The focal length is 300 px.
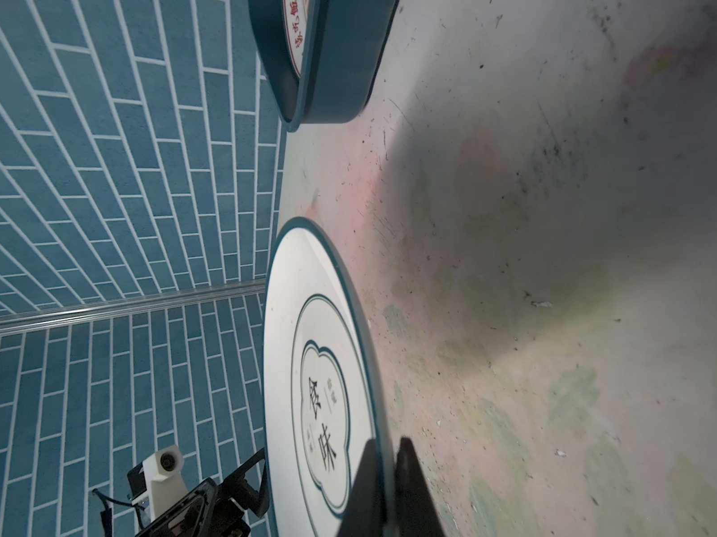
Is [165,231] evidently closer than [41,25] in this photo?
No

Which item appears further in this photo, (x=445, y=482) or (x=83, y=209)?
(x=83, y=209)

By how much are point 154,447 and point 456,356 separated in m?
0.832

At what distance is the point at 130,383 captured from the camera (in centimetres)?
80.3

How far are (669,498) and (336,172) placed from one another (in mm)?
387

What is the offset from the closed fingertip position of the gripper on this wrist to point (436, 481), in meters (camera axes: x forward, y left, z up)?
(0.180, -0.067, -0.134)

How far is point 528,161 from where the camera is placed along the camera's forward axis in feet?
0.514

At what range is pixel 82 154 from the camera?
0.545 m

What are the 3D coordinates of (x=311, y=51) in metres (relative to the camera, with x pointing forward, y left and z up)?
(0.231, 0.033, 0.148)

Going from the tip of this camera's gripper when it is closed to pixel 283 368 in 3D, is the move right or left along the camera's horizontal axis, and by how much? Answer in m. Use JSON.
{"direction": "left", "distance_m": 0.053}

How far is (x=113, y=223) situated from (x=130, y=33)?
37.1 centimetres

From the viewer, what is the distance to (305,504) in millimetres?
163

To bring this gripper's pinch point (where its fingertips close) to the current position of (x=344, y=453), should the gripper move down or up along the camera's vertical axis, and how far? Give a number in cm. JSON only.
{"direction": "down", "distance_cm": 2.0}

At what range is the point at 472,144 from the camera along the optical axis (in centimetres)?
19.0

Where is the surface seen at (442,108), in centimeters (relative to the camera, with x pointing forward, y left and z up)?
(21.2, -6.0, 10.5)

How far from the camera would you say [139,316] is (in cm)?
89.1

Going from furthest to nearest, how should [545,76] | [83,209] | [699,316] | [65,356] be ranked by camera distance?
[65,356] → [83,209] → [545,76] → [699,316]

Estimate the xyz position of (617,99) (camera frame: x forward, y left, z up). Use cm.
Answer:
(11.8, -10.7, 6.5)

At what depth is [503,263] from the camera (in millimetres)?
179

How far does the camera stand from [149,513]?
30.6 centimetres

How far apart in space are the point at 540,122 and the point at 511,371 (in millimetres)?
134

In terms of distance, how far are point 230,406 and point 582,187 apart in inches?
35.91

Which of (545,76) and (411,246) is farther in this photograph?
(411,246)

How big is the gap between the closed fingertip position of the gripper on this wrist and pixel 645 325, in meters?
0.120

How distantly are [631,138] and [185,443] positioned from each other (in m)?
0.953

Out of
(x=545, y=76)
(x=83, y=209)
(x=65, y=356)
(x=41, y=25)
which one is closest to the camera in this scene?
(x=545, y=76)

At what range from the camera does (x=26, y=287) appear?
74.0 cm
